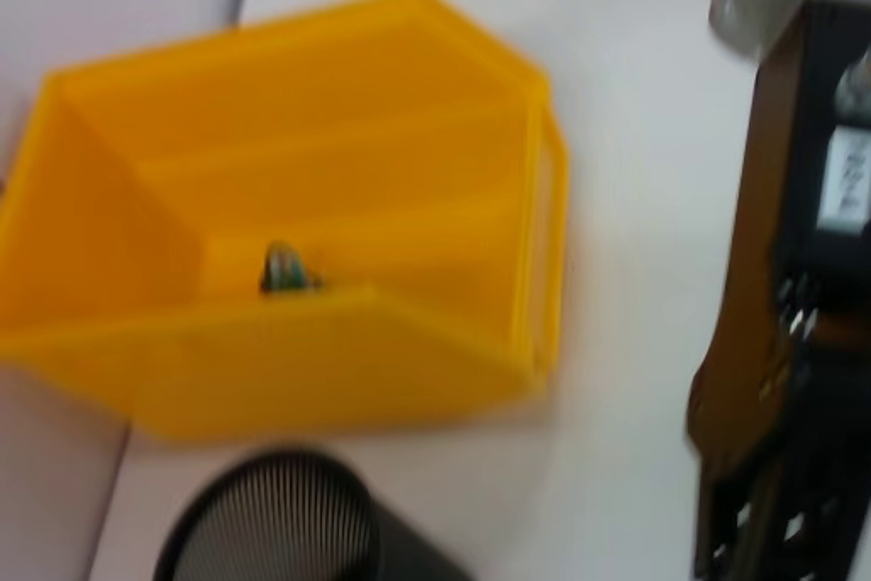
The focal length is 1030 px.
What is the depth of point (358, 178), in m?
0.494
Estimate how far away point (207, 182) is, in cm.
50.4
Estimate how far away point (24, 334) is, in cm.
39.2
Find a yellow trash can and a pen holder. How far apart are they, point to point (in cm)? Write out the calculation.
Yellow trash can: pixel (375, 136), depth ≈ 46.9 cm
Pen holder: pixel (288, 542), depth ≈ 39.2 cm
Difference in the image plane ≈ 17.2 cm
Depth difference = 46.9 - 39.2 = 7.7 cm
Distance = √(difference in the image plane² + depth difference²) = √(17.2² + 7.7²) = 18.8 cm
